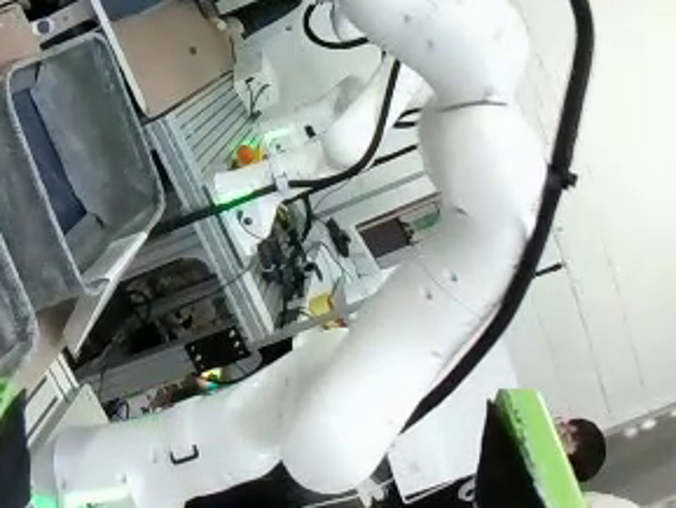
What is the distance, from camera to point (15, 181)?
805 mm

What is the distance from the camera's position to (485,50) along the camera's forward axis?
643mm

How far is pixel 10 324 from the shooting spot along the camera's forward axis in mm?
724

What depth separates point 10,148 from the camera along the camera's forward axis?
0.799 meters

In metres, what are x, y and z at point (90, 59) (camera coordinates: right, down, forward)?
(-0.346, -0.276, 1.133)

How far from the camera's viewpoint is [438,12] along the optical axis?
635 mm

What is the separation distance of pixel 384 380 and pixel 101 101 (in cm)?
64.6

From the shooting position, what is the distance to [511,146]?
660 mm

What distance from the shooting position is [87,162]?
1108 millimetres

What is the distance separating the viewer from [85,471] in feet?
2.545

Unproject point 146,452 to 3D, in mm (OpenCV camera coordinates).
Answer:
(-180, 191, 776)

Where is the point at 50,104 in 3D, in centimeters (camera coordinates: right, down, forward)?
(-38.8, -20.4, 108.5)

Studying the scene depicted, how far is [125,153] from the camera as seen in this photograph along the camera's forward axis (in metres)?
1.136
